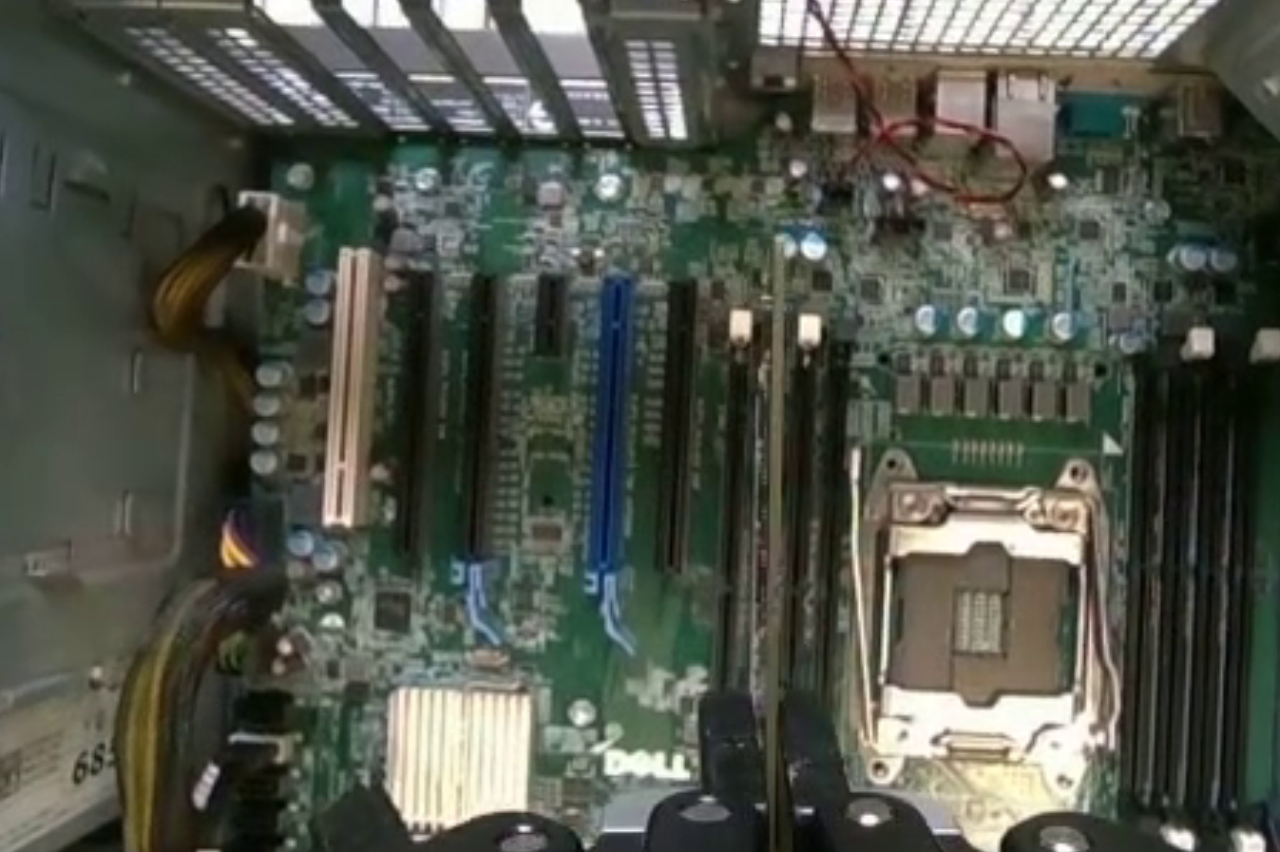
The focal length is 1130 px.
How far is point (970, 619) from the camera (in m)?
0.34
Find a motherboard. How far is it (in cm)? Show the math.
Location: (628, 434)
Opposite edges: (252, 470), (1278, 470)
Span in pixels = 1278 - 252 = 1026 px
True span ≈ 31.5 cm
Distance = focal length * true span / span in pixels = 1130 * 31.5 / 1026 = 34.7 cm
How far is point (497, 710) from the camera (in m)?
0.34
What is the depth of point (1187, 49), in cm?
30.2
